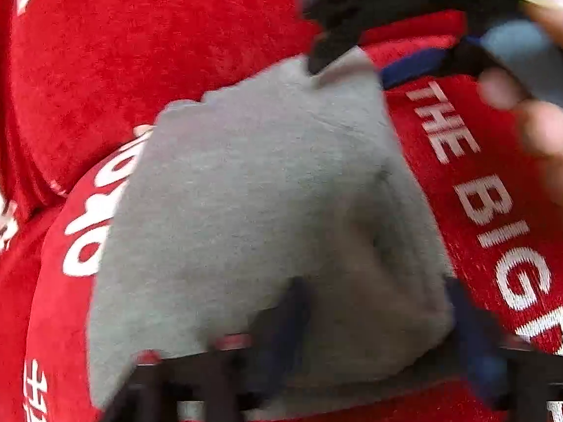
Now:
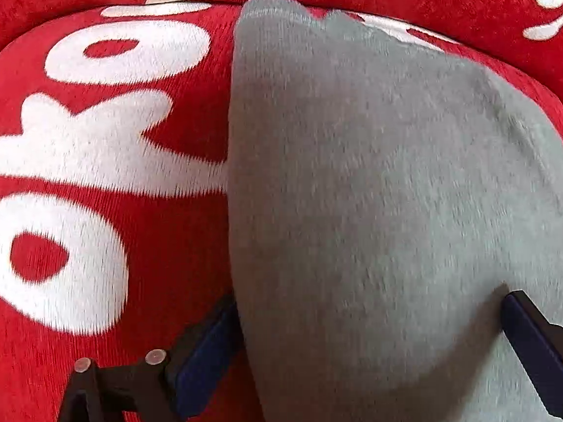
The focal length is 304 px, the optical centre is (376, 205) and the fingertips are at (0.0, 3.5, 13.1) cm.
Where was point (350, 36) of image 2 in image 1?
[212, 99]
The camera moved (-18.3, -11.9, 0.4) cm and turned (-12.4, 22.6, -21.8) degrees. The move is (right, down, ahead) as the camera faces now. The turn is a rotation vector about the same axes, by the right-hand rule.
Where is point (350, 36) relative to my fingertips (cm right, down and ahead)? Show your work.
Same point in image 1: (212, 99)
Lens distortion: too large to triangulate
Depth ≈ 14.6 cm
Right of the camera ≈ -1.4 cm
Down from the camera ≈ -9.1 cm
Offset = (right, down, depth) − fingertips = (-1.4, -9.1, 14.6) − (0.0, 3.5, 13.1) = (-1.4, -12.6, 1.5) cm
Between the fingers? no
